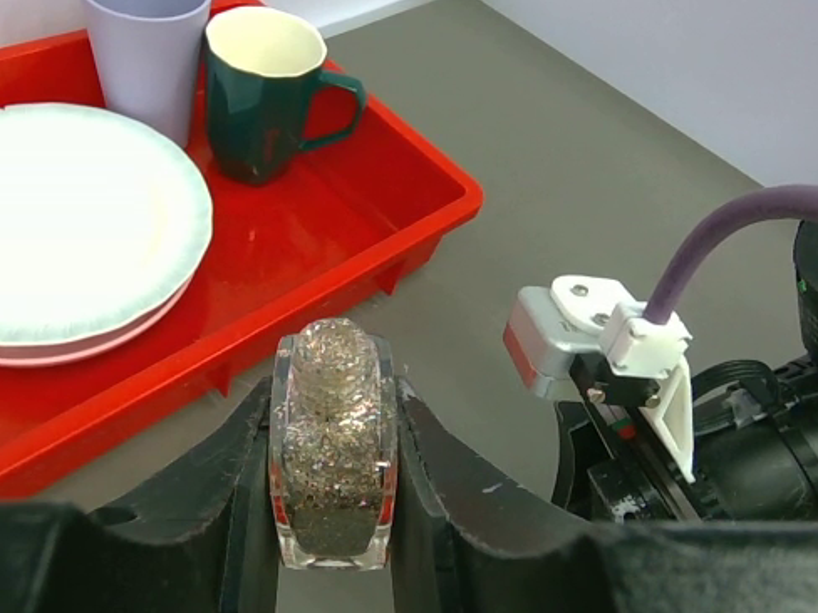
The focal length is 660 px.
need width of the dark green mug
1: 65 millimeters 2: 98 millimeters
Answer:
2: 98 millimeters
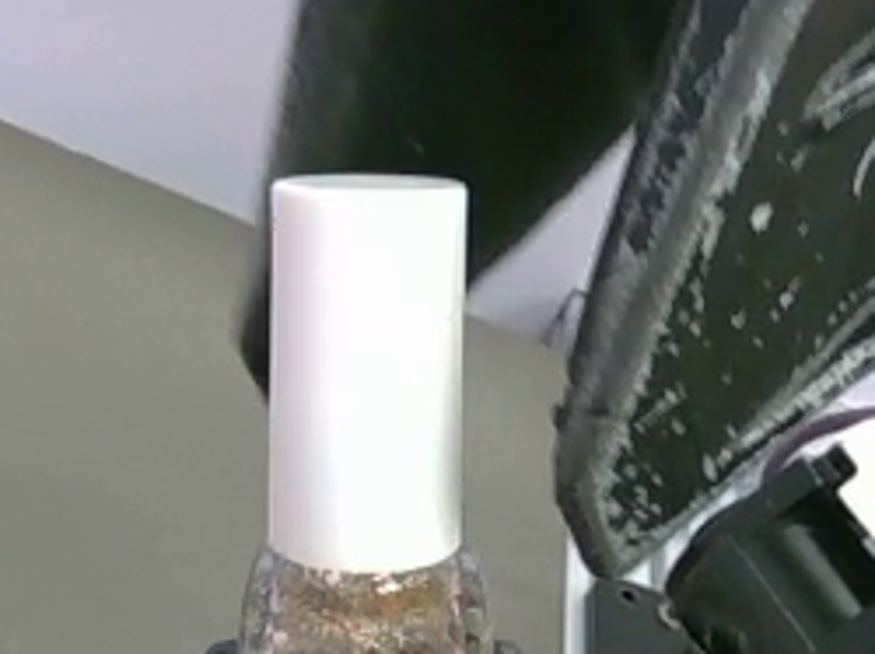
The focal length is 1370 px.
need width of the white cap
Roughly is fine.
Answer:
15 millimeters
